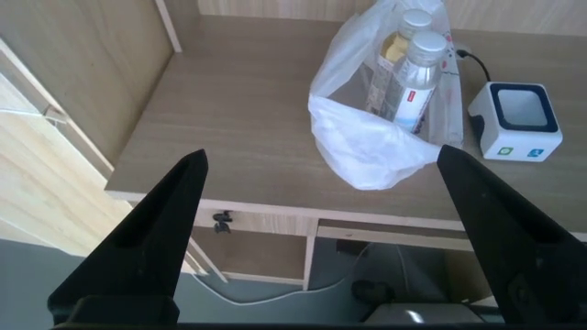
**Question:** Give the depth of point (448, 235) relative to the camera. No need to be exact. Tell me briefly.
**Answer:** Point (448, 235) has a depth from the camera of 511mm.

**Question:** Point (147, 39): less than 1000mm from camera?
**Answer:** Yes.

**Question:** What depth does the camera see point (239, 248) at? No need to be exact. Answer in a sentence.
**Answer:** The distance between the camera and point (239, 248) comes out to 1016mm.

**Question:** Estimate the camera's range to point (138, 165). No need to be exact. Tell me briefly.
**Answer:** The depth of point (138, 165) is 479mm.

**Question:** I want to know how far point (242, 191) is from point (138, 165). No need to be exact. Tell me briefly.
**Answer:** From point (242, 191) to point (138, 165) it is 173mm.

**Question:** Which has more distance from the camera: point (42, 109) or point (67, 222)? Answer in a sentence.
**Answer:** Of the pair point (67, 222) and point (42, 109), the one farther out is point (67, 222).

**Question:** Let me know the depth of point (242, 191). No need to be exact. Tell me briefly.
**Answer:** Point (242, 191) is at a depth of 453mm.

